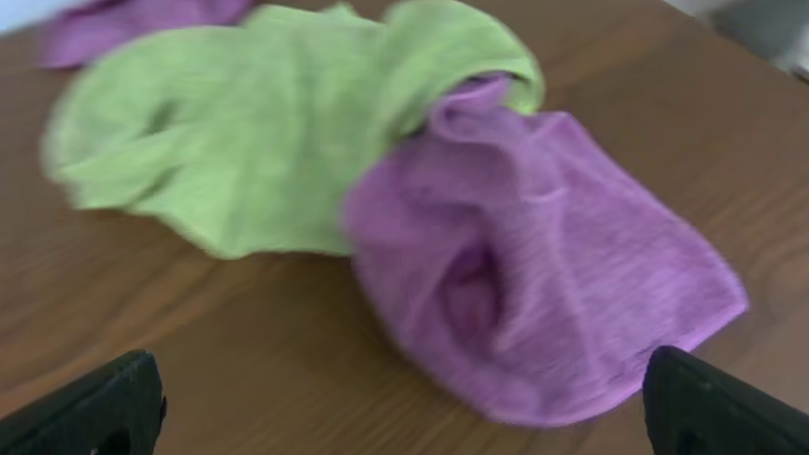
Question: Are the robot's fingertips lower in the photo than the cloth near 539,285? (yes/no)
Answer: Yes.

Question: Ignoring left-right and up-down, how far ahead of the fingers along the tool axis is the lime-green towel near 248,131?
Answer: 208 mm.

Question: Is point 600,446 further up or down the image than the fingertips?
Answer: Down.

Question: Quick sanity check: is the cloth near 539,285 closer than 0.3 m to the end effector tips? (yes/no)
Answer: yes

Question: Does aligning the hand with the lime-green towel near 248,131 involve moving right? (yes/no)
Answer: no

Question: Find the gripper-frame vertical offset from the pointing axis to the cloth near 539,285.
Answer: Down 72 mm.

